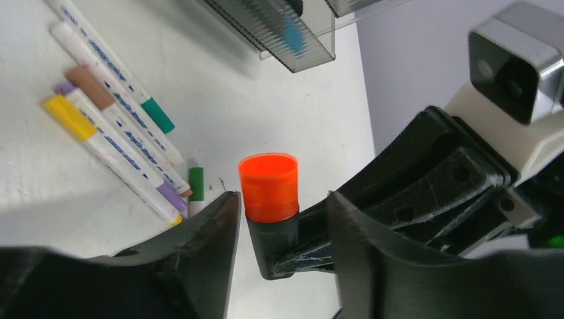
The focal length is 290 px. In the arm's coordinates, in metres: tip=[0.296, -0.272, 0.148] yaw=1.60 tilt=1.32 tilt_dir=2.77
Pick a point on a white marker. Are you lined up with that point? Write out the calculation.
White marker: pixel (63, 33)
Spot straight below the gripper: (142, 206)
Offset right in the picture ≈ -0.069 m
Offset up in the picture ≈ 0.106 m
Picture right, in the arm's axes = (cos(yaw), sin(yaw)) = (cos(1.60), sin(1.60)) = (-0.029, 1.000)
Picture up, in the arm's axes = (-sin(yaw), cos(yaw)) = (-1.000, -0.029)
Move = offset right * picture right + offset up * picture up = -0.069 * (-0.029, 1.000) + 0.106 * (-1.000, -0.029) = (-0.104, -0.072) m
Target = tip + move = (0.296, -0.272) + (-0.104, -0.072) = (0.192, -0.344) m
Length of the move = sqrt((-0.104)^2 + (-0.072)^2) = 0.126 m
Lined up (within 0.02 m)? 0.126 >= 0.02, so no
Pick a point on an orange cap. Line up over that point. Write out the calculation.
Orange cap: pixel (267, 169)
Spot straight below the gripper: (142, 206)
Offset right in the picture ≈ -0.025 m, after correcting for the viewing angle (in raw pixels, the point is right of the landing spot)
Offset up in the picture ≈ 0.010 m
Picture right, in the arm's axes = (cos(yaw), sin(yaw)) = (cos(1.60), sin(1.60)) = (-0.029, 1.000)
Picture up, in the arm's axes = (-sin(yaw), cos(yaw)) = (-1.000, -0.029)
Move = offset right * picture right + offset up * picture up = -0.025 * (-0.029, 1.000) + 0.010 * (-1.000, -0.029) = (-0.009, -0.025) m
Target = tip + move = (0.296, -0.272) + (-0.009, -0.025) = (0.287, -0.297) m
Length of the move = sqrt((-0.009)^2 + (-0.025)^2) = 0.027 m
Lined up to begin with (within 0.02 m)? 0.027 >= 0.02, so no
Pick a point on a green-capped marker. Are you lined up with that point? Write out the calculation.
Green-capped marker: pixel (151, 107)
Spot straight below the gripper: (142, 206)
Offset right in the picture ≈ -0.006 m, after correcting for the viewing angle (in raw pixels, the point is right of the landing spot)
Offset up in the picture ≈ 0.076 m
Picture right, in the arm's axes = (cos(yaw), sin(yaw)) = (cos(1.60), sin(1.60)) = (-0.029, 1.000)
Picture up, in the arm's axes = (-sin(yaw), cos(yaw)) = (-1.000, -0.029)
Move = offset right * picture right + offset up * picture up = -0.006 * (-0.029, 1.000) + 0.076 * (-1.000, -0.029) = (-0.076, -0.008) m
Target = tip + move = (0.296, -0.272) + (-0.076, -0.008) = (0.220, -0.280) m
Length of the move = sqrt((-0.076)^2 + (-0.008)^2) = 0.076 m
Lined up (within 0.02 m)? 0.076 >= 0.02, so no
